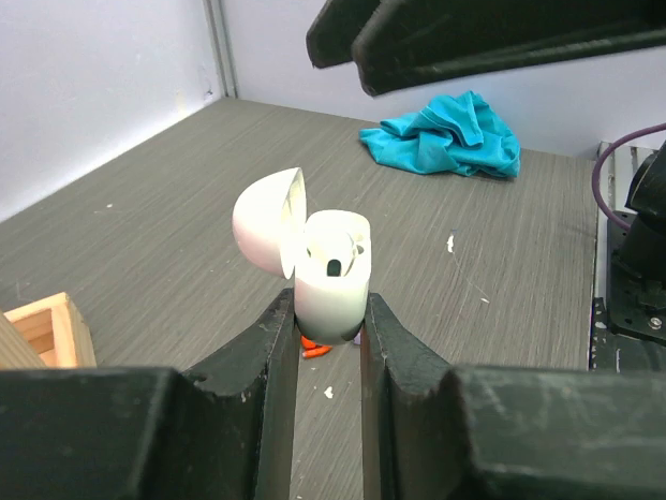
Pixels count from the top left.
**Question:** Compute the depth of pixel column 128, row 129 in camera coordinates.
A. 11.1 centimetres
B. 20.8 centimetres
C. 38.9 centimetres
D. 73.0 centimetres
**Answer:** D.

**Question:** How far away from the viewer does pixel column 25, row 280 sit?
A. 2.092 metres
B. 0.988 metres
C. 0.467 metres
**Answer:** C.

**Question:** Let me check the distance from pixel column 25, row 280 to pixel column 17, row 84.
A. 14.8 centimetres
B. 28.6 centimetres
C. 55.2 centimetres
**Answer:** B.

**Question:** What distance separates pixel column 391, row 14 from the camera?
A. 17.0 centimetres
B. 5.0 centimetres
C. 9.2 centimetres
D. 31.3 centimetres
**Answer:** C.

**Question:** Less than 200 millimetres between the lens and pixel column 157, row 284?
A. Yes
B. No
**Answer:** B.

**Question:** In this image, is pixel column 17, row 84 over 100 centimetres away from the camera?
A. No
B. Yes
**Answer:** A.

